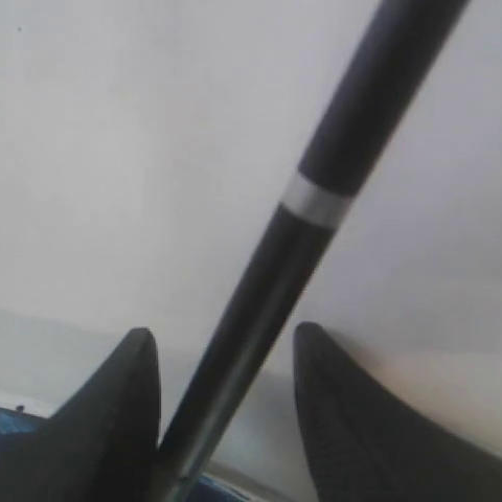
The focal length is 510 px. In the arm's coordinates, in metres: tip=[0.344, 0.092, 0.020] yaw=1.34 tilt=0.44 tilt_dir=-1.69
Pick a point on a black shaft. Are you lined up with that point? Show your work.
Black shaft: at (407, 31)
Where the gripper would land: (246, 337)
Gap right in the image: about 0.028 m
Gap up in the image: about 0.075 m
Image right, in the arm's axes = (cos(yaw), sin(yaw)) = (cos(1.34), sin(1.34)) = (0.229, 0.973)
Image up, in the arm's axes = (-sin(yaw), cos(yaw)) = (-0.973, 0.229)
Move = gap right * image right + gap up * image up = 0.028 * (0.229, 0.973) + 0.075 * (-0.973, 0.229) = (-0.067, 0.044) m
Goal = tip + move = (0.344, 0.092) + (-0.067, 0.044) = (0.277, 0.136) m
Length of the move = sqrt((-0.067)^2 + 0.044^2) = 0.080 m
Lined up (within 0.02 m)? 0.080 >= 0.02, so no
